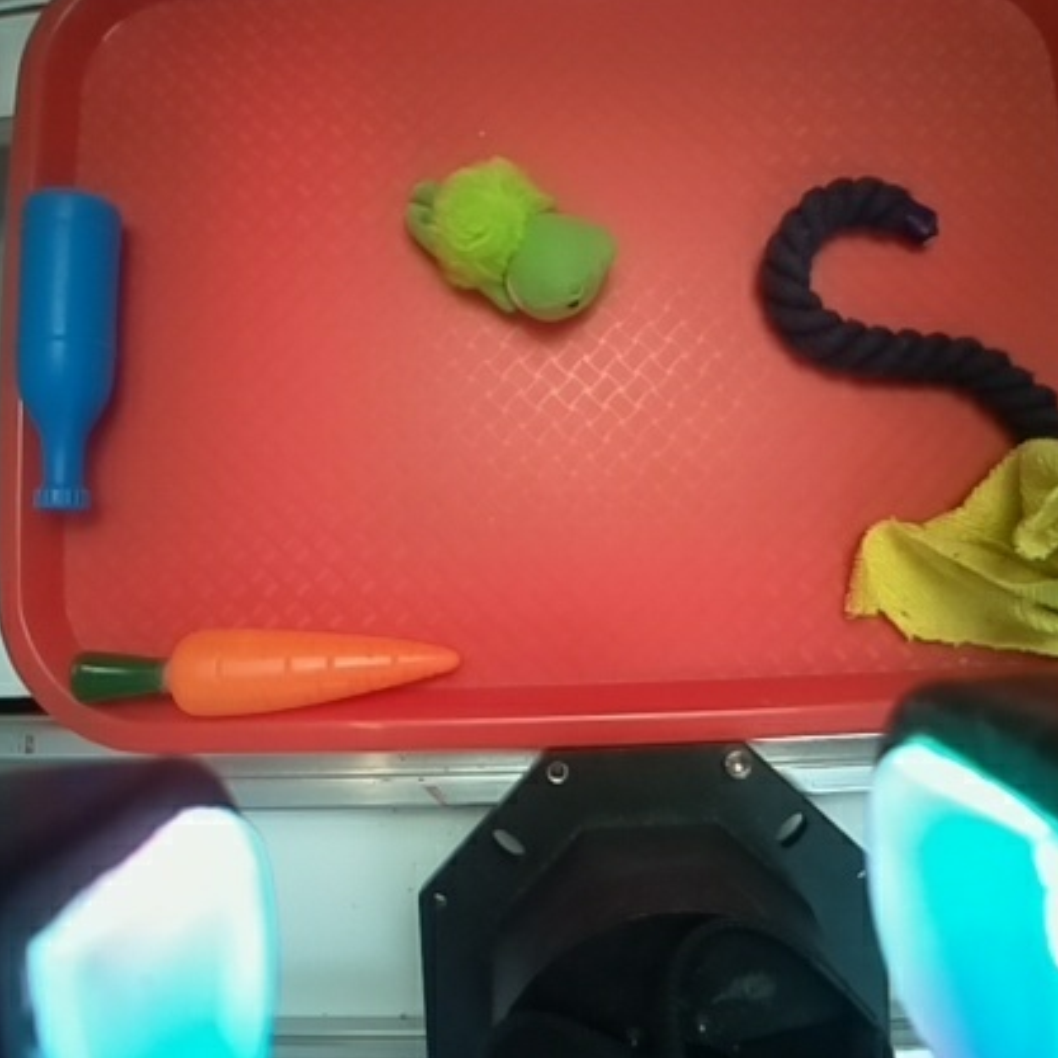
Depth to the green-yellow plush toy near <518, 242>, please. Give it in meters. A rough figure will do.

0.29 m

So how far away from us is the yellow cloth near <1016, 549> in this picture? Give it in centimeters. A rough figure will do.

28 cm

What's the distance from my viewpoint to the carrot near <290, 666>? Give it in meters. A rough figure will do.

0.28 m

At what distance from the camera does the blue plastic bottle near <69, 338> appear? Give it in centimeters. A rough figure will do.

28 cm

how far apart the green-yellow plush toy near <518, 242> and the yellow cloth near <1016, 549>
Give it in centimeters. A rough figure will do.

20 cm

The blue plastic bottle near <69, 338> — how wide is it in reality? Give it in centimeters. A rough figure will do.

3 cm

